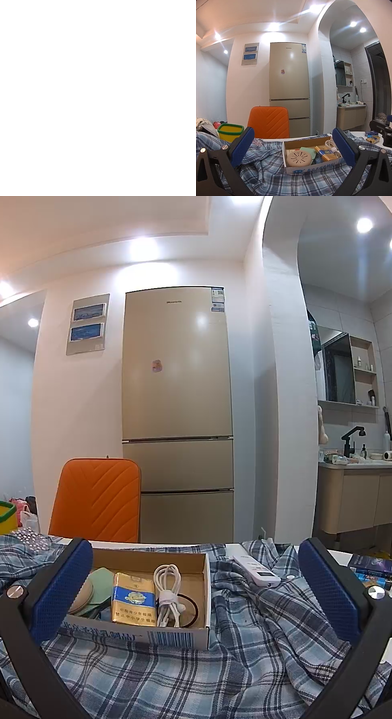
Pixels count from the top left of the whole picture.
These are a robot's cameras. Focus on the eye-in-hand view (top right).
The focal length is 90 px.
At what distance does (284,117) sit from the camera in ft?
2.243

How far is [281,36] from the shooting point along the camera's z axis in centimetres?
165.5

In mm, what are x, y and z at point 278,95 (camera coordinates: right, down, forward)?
(-194, -31, 1123)

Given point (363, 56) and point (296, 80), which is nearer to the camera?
point (296, 80)

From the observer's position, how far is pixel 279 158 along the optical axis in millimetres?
306

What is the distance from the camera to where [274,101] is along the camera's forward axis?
1.114 m

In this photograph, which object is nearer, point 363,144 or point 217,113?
point 363,144

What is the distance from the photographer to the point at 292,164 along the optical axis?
0.738 feet

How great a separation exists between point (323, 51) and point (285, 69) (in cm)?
76.0

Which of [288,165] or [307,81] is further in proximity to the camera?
[307,81]

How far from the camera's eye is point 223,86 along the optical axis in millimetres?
2688

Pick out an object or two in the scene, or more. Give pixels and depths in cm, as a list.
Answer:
- blue plaid shirt [269, 173]: 19.3 cm
- open cardboard box [308, 166]: 21.0 cm

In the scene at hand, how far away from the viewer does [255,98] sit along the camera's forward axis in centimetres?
155.1

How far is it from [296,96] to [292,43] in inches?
30.42

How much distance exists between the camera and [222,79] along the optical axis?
8.516ft

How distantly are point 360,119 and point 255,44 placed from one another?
8.454 feet

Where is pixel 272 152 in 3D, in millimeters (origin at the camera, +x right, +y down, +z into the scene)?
(-88, 233, 337)

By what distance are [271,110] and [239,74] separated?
127.8cm
